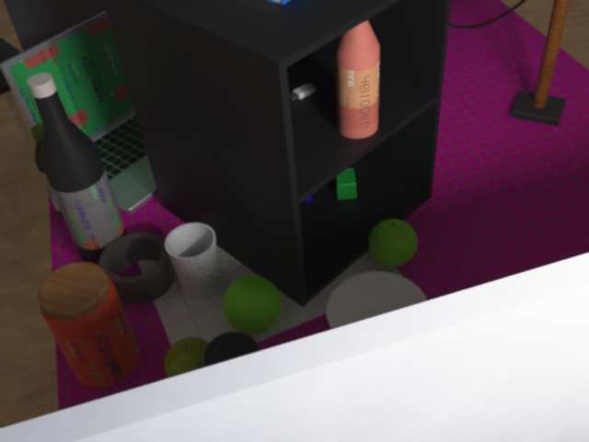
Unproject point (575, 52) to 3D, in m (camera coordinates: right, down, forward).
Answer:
(1.160, -0.697, 2.677)

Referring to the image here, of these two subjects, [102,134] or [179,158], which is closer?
[179,158]

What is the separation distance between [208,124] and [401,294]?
338 millimetres

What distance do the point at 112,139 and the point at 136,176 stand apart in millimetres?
126

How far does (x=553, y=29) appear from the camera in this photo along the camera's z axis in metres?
1.06

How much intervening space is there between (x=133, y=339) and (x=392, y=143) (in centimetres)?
48.5

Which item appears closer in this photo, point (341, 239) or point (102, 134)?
point (341, 239)

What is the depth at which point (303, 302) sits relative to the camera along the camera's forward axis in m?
0.88

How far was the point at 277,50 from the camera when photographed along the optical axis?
64.6cm

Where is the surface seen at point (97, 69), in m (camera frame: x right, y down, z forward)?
(-0.353, -0.271, 1.160)

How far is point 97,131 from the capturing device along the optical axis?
1.20m

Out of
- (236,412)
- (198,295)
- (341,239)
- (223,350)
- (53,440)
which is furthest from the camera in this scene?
(341,239)

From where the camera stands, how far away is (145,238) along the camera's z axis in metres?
0.94

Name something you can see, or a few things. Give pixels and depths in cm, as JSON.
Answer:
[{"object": "USB stick", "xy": [302, 91], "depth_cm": 90.6}, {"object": "bottle", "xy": [357, 82], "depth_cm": 77.7}]

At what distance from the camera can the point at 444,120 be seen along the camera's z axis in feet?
3.87

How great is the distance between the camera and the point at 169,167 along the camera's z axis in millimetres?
952

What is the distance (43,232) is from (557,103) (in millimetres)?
1618

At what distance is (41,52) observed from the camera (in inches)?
42.26
